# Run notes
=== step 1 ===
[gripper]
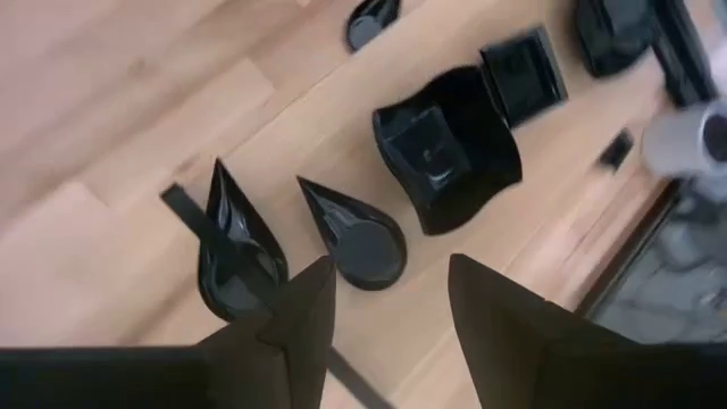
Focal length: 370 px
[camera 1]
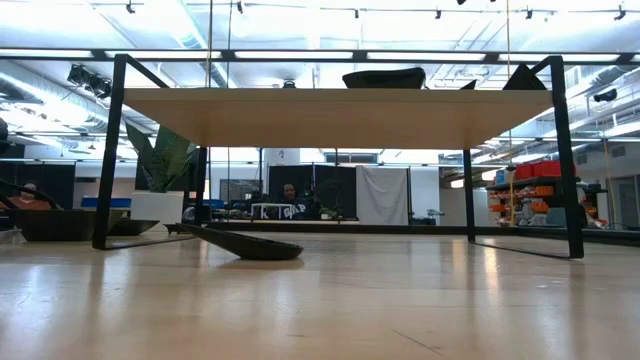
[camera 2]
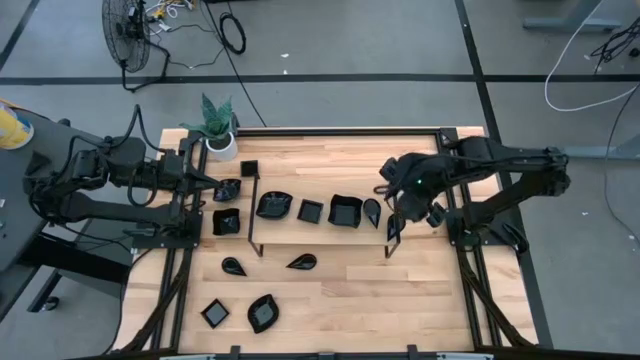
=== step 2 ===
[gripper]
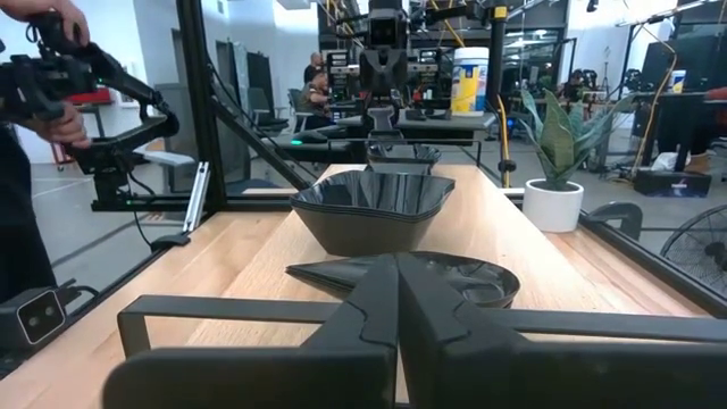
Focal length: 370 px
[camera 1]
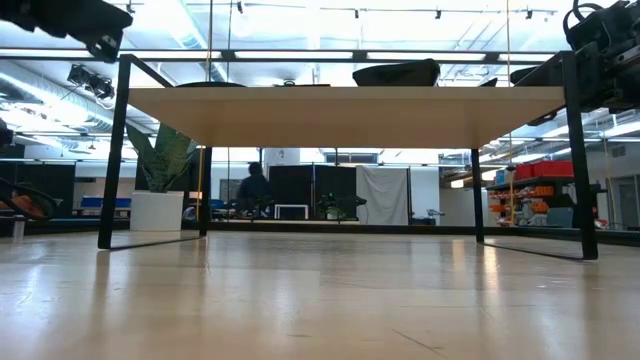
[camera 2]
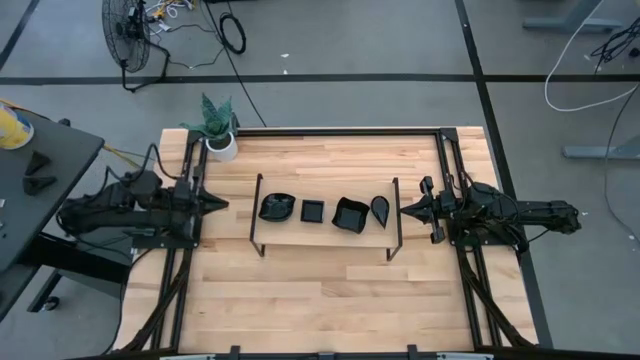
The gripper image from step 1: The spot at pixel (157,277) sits 34 cm from the camera.
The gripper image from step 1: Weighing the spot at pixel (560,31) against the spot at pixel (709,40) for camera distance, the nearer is the spot at pixel (560,31).
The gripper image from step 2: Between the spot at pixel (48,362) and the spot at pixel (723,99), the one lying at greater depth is the spot at pixel (723,99).
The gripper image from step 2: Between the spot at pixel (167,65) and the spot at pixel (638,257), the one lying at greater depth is the spot at pixel (167,65).
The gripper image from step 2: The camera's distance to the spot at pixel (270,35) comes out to 489 cm.
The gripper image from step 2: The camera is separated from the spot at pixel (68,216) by 325 cm.
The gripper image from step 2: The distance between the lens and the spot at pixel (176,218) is 81 cm.
